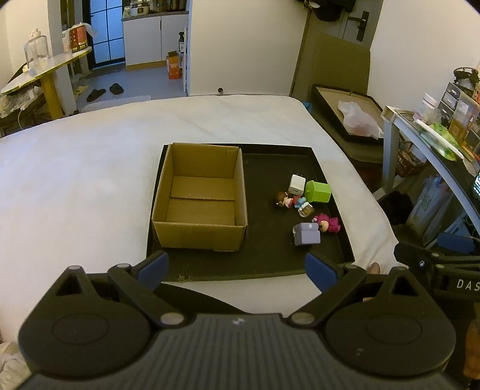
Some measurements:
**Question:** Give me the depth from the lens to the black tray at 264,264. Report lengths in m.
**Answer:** Close to 0.404 metres.

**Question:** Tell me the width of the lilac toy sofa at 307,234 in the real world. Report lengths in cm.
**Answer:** I'd estimate 5.4 centimetres.

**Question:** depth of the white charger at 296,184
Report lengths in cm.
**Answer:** 51.8 centimetres.

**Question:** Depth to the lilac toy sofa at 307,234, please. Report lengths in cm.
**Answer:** 41.4 centimetres.

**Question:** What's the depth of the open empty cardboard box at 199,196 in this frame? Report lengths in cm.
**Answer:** I'd estimate 47.3 centimetres.

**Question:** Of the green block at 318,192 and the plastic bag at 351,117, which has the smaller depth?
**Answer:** It's the green block.

